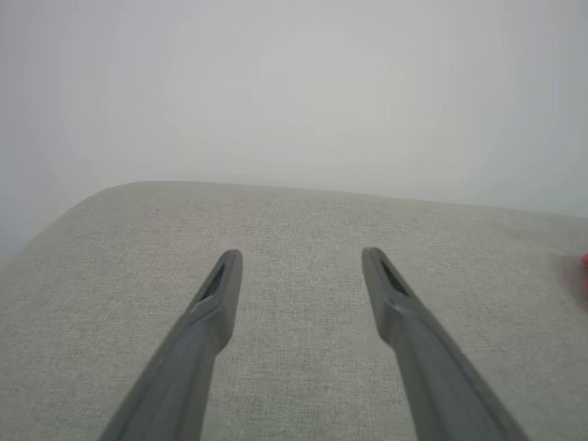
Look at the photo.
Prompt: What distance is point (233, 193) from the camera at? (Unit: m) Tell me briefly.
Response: Point (233, 193) is at a depth of 0.425 meters.

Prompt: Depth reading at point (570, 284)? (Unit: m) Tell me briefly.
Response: The z-distance from the camera to point (570, 284) is 0.288 meters.

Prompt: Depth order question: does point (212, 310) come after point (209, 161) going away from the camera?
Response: no

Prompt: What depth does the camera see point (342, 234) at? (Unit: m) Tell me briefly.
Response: The camera is separated from point (342, 234) by 0.341 meters.

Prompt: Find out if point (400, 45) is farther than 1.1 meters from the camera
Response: no

